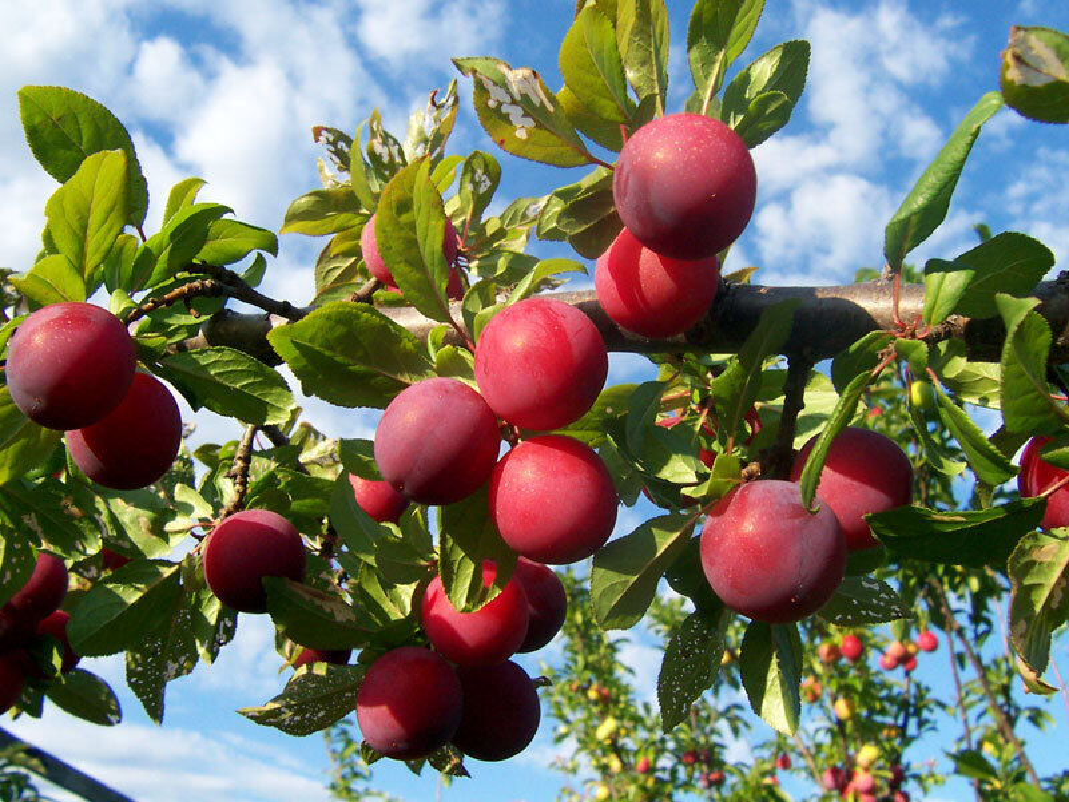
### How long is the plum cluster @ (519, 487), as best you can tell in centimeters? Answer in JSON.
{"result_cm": 13.4}

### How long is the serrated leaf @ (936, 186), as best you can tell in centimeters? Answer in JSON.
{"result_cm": 6.0}

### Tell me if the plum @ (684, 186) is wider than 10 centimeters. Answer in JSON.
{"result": false}

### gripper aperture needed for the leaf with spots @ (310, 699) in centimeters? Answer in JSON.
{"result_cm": 2.3}

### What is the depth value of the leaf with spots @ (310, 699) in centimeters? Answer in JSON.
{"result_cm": 43.6}

